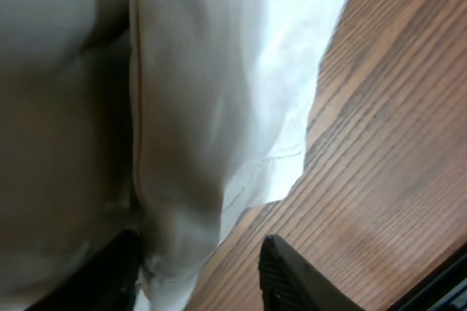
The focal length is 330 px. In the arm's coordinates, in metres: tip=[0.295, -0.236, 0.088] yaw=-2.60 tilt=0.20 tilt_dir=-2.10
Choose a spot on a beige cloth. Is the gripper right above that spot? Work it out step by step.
Beige cloth: pixel (11, 161)
Where the gripper would land: (171, 131)
Error right in the image ~ -0.087 m
Error up in the image ~ -0.012 m
Image right, in the arm's axes = (cos(yaw), sin(yaw)) = (cos(-2.60), sin(-2.60)) = (-0.857, -0.516)
Image up, in the arm's axes = (-sin(yaw), cos(yaw)) = (0.516, -0.857)
Move = error right * image right + error up * image up = -0.087 * (-0.857, -0.516) + (-0.012) * (0.516, -0.857) = (0.068, 0.055) m
Target = tip + move = (0.295, -0.236) + (0.068, 0.055) = (0.363, -0.181) m
Length of the move = sqrt(0.068**2 + 0.055**2) = 0.087 m
Lined up (within 0.02 m)? 0.087 >= 0.02, so no
